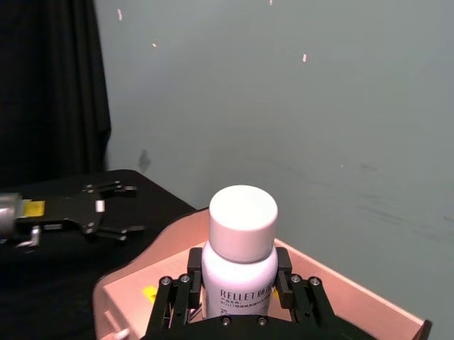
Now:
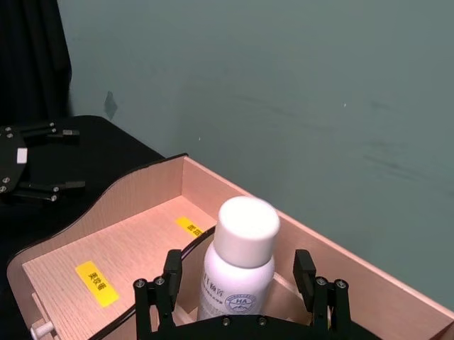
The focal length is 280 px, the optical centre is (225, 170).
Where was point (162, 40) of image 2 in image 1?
[194, 111]
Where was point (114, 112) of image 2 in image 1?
[147, 167]
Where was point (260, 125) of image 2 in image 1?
[275, 180]
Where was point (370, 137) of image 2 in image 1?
[363, 191]
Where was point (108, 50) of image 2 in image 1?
[146, 117]
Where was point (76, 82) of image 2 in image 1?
[114, 141]
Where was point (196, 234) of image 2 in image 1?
hidden
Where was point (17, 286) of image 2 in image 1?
[98, 304]
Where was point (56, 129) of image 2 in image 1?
[120, 185]
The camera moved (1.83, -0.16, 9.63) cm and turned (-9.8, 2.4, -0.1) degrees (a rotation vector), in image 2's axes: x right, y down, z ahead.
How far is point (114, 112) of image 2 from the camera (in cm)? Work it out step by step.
Same point in image 1: (147, 167)
Lens distortion: small
With the camera's turn undone = (147, 167) rotated by (9.8, -2.4, 0.1) degrees = (133, 118)
Parallax in x = 133 - 114 = 19 px
Pixels from centre = 133 - 225 = -92 px
Depth = (focal length · move right - pixels from centre · move ahead) / parallax = (280 · 1.83 - (-92) · 9.63) / 19 = (512.4 - (-885.96)) / 19 = 1398.36 / 19 = 73.6 cm
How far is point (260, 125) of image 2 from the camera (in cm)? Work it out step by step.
Same point in image 1: (275, 180)
Lens distortion: small
With the camera's turn undone = (275, 180) rotated by (9.8, -2.4, 0.1) degrees = (263, 132)
Parallax in y = 132 - 125 = 7 px, too small to triangulate
Depth ≈ 41.9 cm
